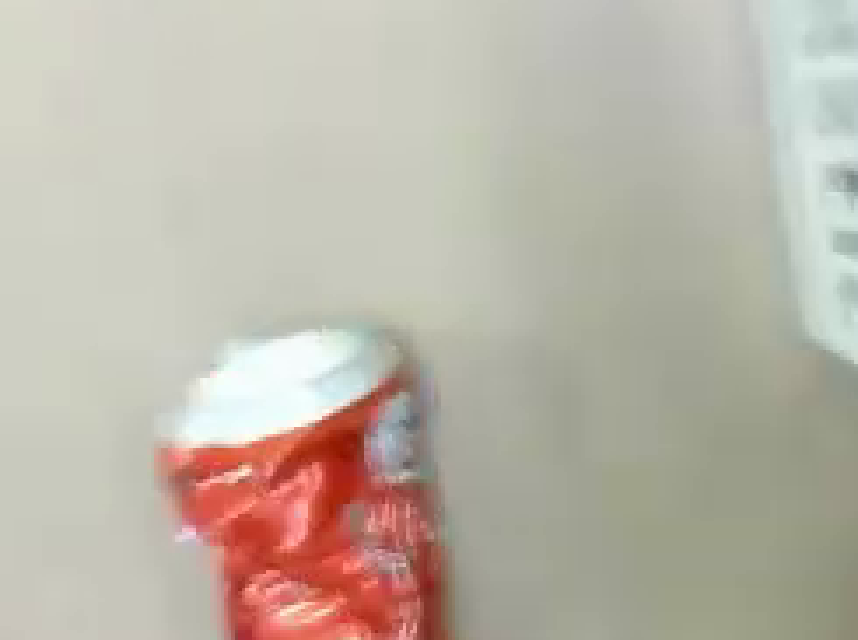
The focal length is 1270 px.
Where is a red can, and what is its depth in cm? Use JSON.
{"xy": [292, 456], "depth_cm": 24.3}
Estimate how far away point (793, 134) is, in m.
0.261
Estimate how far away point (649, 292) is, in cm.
27.3
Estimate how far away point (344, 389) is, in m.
0.247
